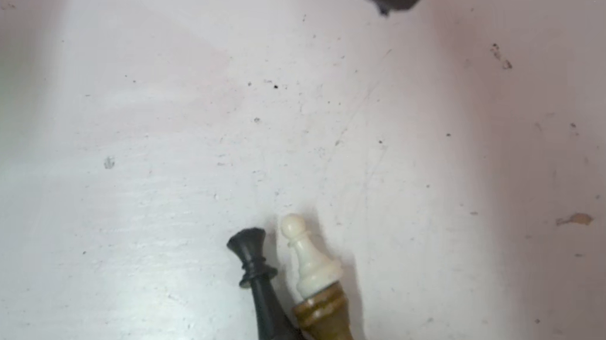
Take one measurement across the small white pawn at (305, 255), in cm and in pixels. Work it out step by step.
Real span ≈ 2.5 cm
Edge pixels: (284, 217), (324, 288)
Apparent span = sqrt((324 - 284)^2 + (288 - 217)^2) = 81 px
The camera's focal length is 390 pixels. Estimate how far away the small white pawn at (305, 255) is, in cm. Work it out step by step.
Depth = focal length * real span / apparent span = 390 * 2.5 / 81 = 12.0 cm
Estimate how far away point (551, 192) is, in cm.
13.1
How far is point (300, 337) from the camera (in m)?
0.12
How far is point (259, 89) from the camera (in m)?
0.16
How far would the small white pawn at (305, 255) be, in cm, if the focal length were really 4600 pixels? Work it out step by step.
Depth = focal length * real span / apparent span = 4600 * 2.5 / 81 = 142.0 cm
